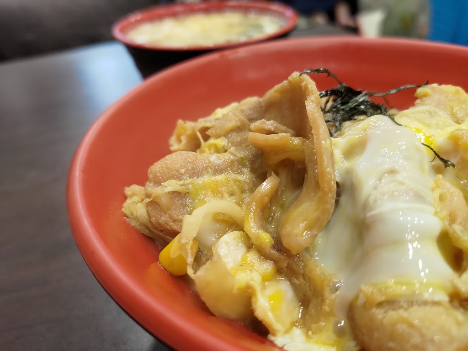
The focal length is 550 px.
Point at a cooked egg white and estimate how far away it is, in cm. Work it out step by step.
Pixel: (382, 215)
Edges: (376, 115), (388, 284)
Apparent span = sqrt((388 - 376)**2 + (284 - 115)**2) = 169 px
True span ~ 4.0 cm
Depth = focal length * true span / apparent span = 550 * 4.0 / 169 = 13.0 cm
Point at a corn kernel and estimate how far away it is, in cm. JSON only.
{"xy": [173, 258], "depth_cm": 14.5}
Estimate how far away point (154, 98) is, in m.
0.204
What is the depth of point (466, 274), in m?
0.123
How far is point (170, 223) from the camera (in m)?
0.150
